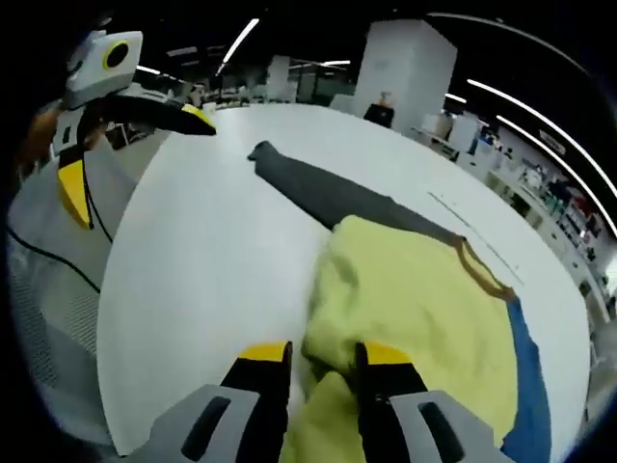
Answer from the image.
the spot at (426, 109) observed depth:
2.19 metres
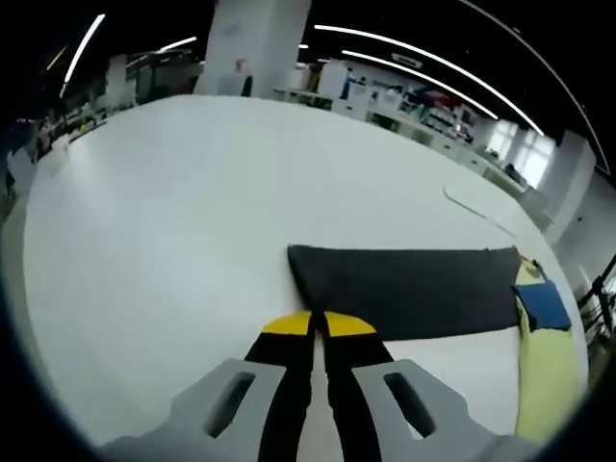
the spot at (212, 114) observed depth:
0.56 metres
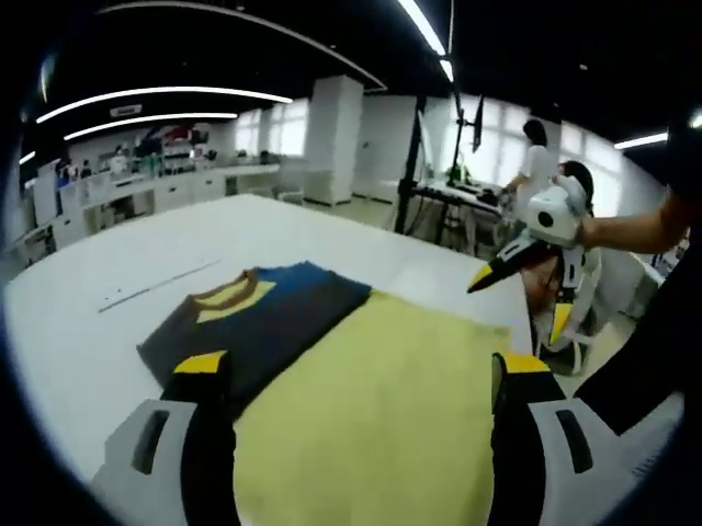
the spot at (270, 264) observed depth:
0.42 metres
